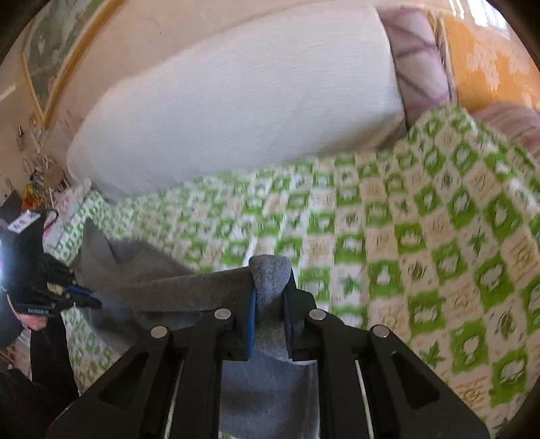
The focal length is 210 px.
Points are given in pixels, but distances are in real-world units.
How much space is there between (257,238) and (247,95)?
0.320 m

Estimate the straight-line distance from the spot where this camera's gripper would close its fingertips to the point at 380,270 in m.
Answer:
0.135

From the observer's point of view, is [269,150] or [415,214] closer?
[415,214]

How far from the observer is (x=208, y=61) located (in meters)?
0.364

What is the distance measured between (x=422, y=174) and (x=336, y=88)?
0.234m

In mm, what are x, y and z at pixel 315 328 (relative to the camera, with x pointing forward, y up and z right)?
(72, -40, 18)

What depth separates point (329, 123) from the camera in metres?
0.381

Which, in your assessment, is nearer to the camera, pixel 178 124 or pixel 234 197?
pixel 234 197

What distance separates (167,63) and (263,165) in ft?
1.288

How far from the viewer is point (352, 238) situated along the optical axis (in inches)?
9.38

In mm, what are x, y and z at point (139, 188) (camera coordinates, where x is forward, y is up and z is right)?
(670, 132, -482)

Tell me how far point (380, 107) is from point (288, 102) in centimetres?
19.2

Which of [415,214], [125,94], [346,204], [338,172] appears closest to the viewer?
[415,214]

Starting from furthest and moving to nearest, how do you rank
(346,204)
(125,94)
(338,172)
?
(125,94)
(338,172)
(346,204)

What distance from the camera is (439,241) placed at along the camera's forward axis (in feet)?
0.560

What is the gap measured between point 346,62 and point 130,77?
23.73 inches

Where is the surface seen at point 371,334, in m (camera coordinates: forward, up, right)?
(0.063, -0.042, 0.039)

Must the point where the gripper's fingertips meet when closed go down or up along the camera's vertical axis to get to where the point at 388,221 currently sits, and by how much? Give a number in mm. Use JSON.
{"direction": "up", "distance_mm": 39}

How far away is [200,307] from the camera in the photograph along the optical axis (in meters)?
0.127

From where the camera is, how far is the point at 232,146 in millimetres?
484

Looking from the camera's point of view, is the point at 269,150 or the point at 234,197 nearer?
the point at 234,197

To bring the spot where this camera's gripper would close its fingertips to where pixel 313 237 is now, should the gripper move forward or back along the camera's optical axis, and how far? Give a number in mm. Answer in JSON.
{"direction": "forward", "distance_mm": 132}

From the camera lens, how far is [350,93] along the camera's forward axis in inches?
13.00

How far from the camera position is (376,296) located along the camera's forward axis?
0.579 ft

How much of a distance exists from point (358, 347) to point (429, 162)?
0.941 feet

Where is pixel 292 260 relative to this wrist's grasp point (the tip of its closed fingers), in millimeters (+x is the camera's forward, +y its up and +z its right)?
(118, -8, 28)

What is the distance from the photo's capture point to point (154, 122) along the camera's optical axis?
490 millimetres
